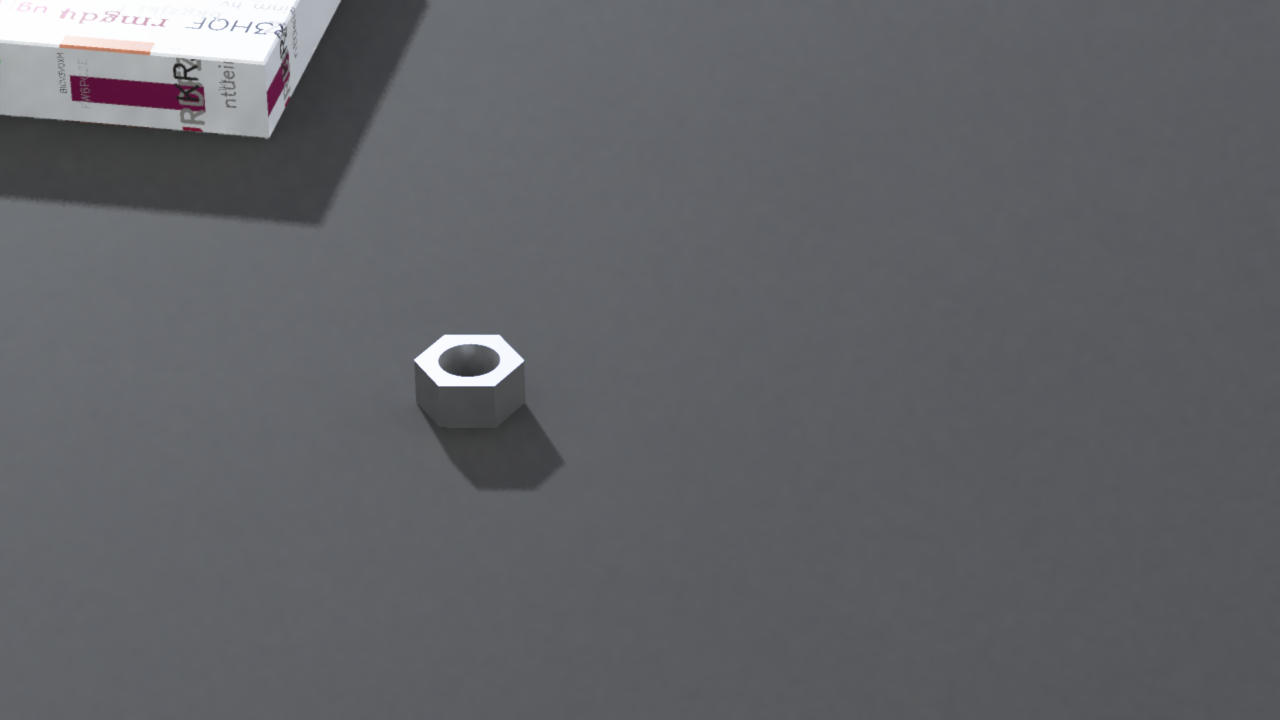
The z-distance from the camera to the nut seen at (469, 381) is 4.1 feet.
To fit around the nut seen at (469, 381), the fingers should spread 0.1 feet.
